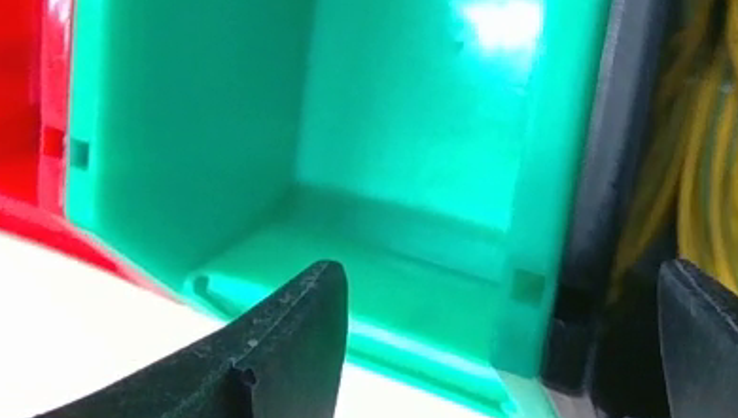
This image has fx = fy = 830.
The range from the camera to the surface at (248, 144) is 24.2 centimetres.
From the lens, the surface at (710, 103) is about 18.0 centimetres away.
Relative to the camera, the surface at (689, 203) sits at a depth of 18.7 centimetres.
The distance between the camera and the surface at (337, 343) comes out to 14.2 centimetres.
